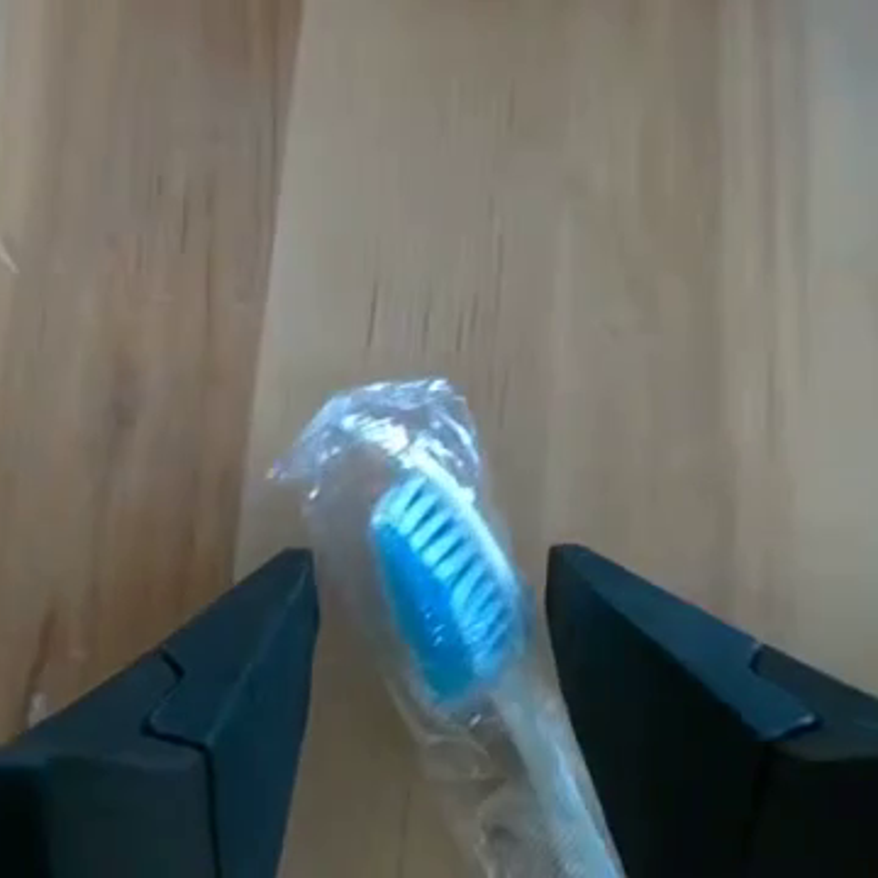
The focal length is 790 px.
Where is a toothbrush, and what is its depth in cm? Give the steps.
Pixel: (452, 581)
Edges: (432, 702), (526, 662)
Size in the image = sqrt((526 - 432)^2 + (702 - 662)^2) = 102 px
True size: about 1.3 cm
Distance = focal length * true size / size in the image = 790 * 1.3 / 102 = 10.1 cm
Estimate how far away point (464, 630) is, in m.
0.092
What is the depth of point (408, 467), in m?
0.099
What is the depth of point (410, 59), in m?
0.111
